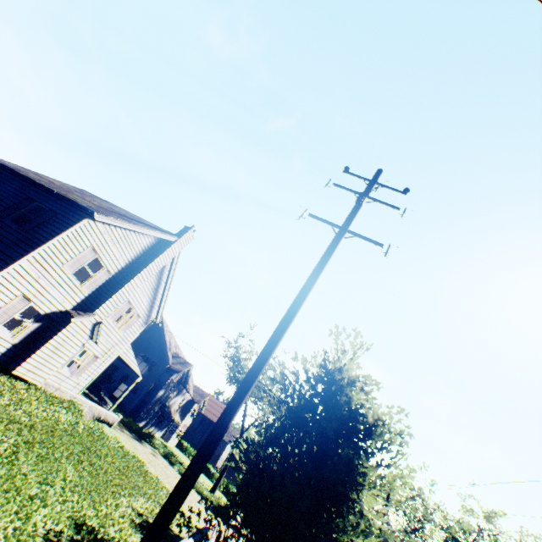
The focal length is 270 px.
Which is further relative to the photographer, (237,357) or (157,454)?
(237,357)

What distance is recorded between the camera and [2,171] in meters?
15.3

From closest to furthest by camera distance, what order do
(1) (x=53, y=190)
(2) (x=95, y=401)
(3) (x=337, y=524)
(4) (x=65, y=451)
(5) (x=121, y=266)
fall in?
(3) (x=337, y=524) < (4) (x=65, y=451) < (1) (x=53, y=190) < (5) (x=121, y=266) < (2) (x=95, y=401)

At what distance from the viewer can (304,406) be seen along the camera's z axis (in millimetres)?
6785

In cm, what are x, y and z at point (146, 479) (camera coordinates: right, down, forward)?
(-817, 1365, 1772)

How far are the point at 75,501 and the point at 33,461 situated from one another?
2.00 m

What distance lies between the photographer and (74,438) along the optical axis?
13.8 meters

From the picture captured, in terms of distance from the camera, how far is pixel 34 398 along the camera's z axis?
1333cm

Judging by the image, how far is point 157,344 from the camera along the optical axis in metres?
35.2

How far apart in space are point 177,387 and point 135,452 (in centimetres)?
1502

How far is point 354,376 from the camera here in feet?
22.1

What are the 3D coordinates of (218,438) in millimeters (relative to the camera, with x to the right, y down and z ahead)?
(-743, 2347, 3803)

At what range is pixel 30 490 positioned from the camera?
8.16 m

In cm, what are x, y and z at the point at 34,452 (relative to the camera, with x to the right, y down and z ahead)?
(-856, 657, 980)

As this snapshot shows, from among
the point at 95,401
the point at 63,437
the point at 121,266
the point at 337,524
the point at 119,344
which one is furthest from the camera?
the point at 95,401

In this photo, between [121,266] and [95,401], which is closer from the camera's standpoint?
[121,266]

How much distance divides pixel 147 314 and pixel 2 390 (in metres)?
9.14

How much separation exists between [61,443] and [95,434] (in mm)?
6868

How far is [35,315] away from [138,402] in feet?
74.0

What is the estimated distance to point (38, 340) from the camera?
13.4 meters

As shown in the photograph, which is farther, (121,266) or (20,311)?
(121,266)

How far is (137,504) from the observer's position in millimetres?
13844

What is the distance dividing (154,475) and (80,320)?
1380 centimetres
